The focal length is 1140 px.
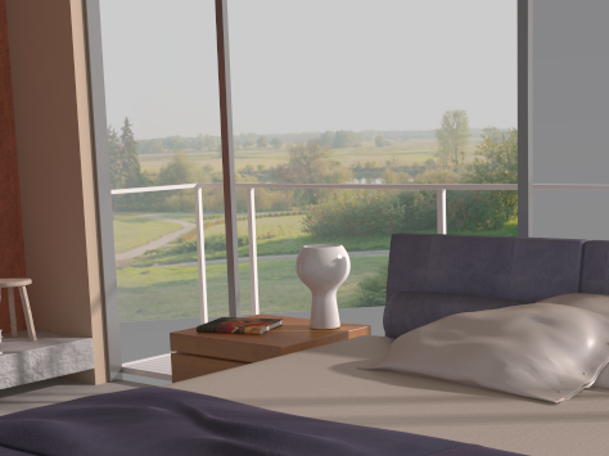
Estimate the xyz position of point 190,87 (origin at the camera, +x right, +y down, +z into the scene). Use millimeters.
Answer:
(-2277, -2786, 23160)

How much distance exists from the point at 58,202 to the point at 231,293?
1.29 meters

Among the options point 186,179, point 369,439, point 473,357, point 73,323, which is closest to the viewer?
point 369,439

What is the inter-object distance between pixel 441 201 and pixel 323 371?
219cm

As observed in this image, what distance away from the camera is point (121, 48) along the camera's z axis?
22.9m

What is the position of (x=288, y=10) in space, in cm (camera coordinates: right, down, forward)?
(-32, -434, 2338)

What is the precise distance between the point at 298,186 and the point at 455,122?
59.4 feet

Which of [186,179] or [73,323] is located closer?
[73,323]

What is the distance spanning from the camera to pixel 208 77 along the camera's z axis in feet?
76.1

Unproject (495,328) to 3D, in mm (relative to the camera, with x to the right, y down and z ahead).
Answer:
(607, 319, 3611)

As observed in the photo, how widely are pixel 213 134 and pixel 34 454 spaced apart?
67.6 ft

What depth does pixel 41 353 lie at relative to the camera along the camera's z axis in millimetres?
6110

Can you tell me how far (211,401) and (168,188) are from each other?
358cm

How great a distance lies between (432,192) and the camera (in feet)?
79.3

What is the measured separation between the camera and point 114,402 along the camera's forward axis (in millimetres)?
3350

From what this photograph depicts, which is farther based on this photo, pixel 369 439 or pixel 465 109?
pixel 465 109

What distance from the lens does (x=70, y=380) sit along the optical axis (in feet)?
21.4

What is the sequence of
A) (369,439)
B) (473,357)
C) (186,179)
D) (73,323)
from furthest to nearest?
(186,179)
(73,323)
(473,357)
(369,439)

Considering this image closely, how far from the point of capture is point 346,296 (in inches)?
946

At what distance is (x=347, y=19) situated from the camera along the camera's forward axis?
23.6 metres

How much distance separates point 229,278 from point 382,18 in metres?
18.6

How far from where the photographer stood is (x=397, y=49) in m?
23.8

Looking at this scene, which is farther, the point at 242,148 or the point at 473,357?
the point at 242,148
